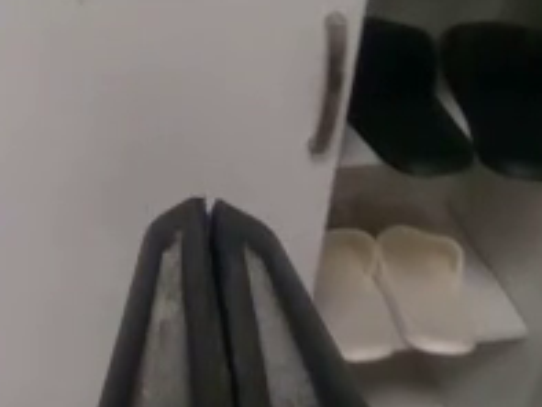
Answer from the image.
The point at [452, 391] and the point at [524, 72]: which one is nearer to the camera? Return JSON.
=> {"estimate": "point at [524, 72]"}
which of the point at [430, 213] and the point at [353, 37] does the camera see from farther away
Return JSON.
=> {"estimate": "point at [430, 213]"}
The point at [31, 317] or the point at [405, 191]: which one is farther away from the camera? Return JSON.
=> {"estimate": "point at [405, 191]"}
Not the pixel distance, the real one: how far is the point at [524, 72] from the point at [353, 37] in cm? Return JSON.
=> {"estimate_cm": 26.5}
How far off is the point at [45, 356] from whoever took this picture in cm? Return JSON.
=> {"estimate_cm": 56.7}
